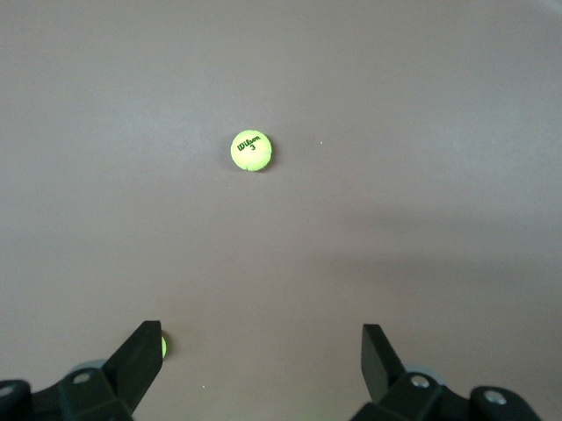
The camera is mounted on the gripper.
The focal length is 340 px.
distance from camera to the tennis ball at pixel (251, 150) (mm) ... 554
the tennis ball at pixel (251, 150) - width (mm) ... 70
